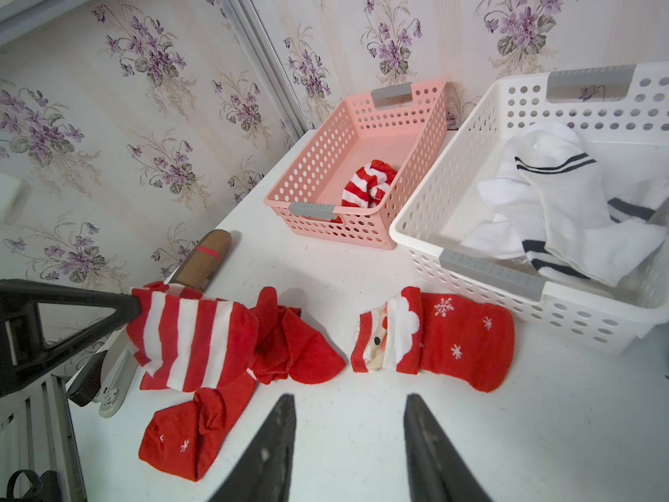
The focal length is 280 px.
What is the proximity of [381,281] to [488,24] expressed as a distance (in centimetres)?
38.0

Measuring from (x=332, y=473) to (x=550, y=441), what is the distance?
7.19 inches

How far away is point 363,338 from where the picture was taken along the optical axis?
306 millimetres

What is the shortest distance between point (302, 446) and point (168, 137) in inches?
23.46

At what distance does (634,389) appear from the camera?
0.677ft

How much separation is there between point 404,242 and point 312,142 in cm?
31.0

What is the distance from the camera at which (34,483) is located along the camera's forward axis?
372 mm

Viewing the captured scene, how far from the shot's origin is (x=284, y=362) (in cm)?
33.3

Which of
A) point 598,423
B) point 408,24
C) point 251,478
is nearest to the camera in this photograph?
point 251,478

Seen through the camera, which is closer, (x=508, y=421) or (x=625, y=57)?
(x=508, y=421)

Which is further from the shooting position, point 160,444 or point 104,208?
point 104,208

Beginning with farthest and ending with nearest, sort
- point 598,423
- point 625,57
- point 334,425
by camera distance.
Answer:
point 625,57
point 334,425
point 598,423

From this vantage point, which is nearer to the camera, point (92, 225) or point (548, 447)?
point (548, 447)

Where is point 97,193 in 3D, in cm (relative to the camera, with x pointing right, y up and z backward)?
(-43.9, 10.0, -53.7)

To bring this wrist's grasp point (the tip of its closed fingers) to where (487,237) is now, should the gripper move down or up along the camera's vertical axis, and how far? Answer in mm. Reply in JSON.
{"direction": "up", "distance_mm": 64}

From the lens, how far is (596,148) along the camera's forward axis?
34.5 cm

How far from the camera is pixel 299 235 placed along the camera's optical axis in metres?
0.492

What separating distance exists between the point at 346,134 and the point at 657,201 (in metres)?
0.470

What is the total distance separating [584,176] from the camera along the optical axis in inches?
10.60

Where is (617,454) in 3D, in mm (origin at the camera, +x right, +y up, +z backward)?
(200, -134, -192)

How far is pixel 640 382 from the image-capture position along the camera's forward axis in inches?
8.16

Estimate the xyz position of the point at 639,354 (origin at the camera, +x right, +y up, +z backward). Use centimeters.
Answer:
(24.5, -7.8, -21.7)

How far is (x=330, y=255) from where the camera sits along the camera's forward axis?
17.00 inches

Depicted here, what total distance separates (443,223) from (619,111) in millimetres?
236

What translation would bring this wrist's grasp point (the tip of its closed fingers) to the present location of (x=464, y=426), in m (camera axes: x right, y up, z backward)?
(0.108, -0.090, -0.143)

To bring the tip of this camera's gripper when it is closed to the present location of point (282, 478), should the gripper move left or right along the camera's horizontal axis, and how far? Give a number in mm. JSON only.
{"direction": "left", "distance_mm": 19}

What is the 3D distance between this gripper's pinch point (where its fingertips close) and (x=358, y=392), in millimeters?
218
